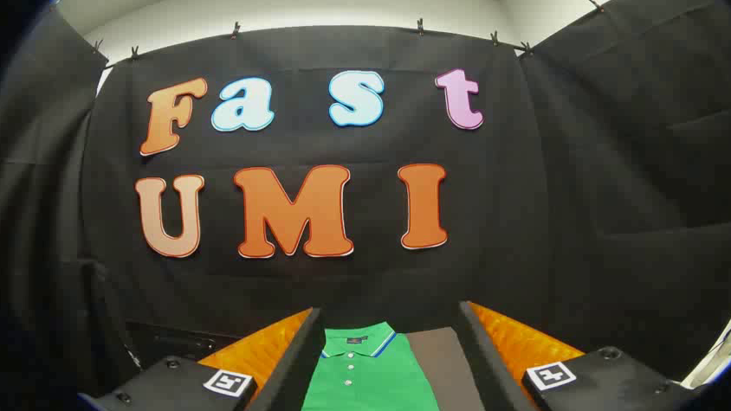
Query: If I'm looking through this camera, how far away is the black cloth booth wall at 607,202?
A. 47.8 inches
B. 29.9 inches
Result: B
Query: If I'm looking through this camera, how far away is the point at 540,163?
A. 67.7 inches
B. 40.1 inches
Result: B
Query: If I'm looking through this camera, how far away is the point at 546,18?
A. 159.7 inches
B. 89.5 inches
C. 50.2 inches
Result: C
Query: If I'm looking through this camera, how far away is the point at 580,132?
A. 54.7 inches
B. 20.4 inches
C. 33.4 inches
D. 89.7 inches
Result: C
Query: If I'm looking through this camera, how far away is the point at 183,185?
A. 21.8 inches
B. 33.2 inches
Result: B
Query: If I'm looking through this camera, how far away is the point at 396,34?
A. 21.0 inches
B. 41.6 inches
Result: B
